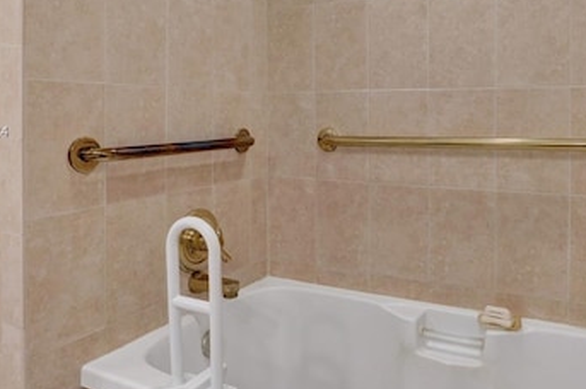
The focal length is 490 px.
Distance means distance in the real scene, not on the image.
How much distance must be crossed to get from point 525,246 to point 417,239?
354 millimetres

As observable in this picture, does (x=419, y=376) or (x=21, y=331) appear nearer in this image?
(x=21, y=331)

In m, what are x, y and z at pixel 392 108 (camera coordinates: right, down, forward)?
(0.36, -0.31, 1.69)

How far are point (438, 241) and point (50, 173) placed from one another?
119 cm

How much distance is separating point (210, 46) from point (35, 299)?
0.92m

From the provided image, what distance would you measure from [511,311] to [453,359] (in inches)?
9.6

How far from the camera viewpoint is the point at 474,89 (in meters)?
1.53

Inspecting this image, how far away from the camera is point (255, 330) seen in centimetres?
182

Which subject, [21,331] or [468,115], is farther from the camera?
[468,115]

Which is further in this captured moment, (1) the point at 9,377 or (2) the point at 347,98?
(2) the point at 347,98

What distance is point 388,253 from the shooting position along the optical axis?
1784mm

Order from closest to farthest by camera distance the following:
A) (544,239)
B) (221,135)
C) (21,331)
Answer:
(21,331) → (544,239) → (221,135)

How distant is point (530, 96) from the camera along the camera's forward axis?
4.74ft

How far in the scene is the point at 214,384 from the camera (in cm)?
119

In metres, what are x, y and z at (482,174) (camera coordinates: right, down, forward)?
(0.63, -0.07, 1.56)

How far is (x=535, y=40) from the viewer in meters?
1.41

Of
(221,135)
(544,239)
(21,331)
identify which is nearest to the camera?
(21,331)

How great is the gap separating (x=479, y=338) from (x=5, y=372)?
130 centimetres

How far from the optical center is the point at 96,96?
4.38ft

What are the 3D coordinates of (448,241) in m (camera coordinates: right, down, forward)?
(0.53, 0.15, 1.66)

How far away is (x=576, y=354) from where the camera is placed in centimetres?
143

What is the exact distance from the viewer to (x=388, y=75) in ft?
5.51

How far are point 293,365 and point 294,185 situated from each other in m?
0.65
